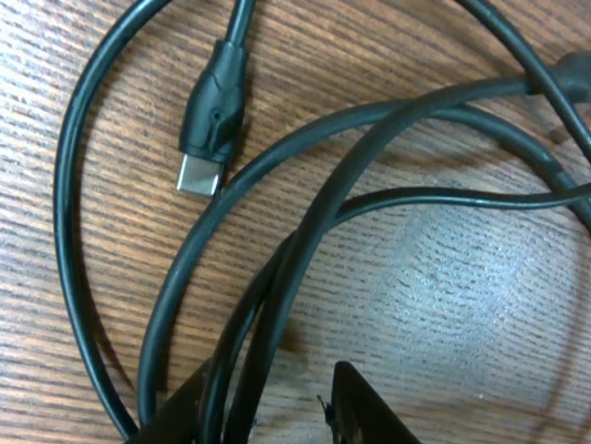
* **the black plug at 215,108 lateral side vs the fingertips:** left
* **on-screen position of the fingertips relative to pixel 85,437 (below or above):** above
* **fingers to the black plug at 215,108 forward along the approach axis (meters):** 0.009
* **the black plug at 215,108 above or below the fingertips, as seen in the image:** above
